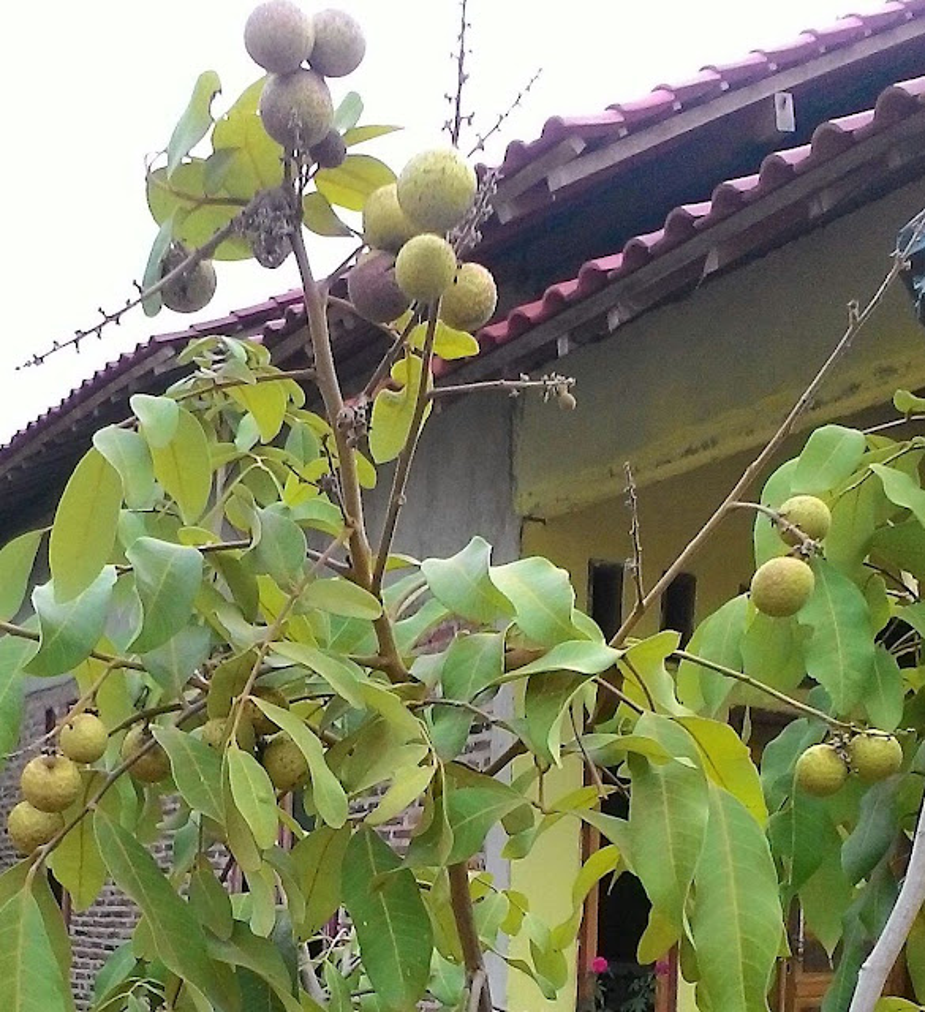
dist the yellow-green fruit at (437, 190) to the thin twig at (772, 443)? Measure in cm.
Close to 15.8 cm.
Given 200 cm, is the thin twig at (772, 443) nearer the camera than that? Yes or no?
Yes
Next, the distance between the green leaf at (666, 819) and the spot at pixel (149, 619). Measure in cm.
Around 18.6 cm, point to point.
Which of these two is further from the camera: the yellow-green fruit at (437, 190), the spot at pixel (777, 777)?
I think the spot at pixel (777, 777).
